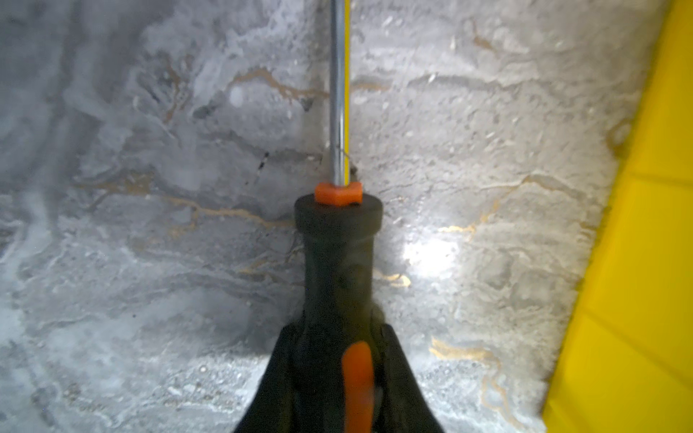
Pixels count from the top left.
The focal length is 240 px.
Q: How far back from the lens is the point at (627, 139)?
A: 0.076 m.
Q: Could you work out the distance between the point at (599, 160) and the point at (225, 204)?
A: 0.123 m.
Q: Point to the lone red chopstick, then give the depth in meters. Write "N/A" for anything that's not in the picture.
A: N/A
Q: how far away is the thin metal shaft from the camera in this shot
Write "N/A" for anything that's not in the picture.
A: 0.067 m.
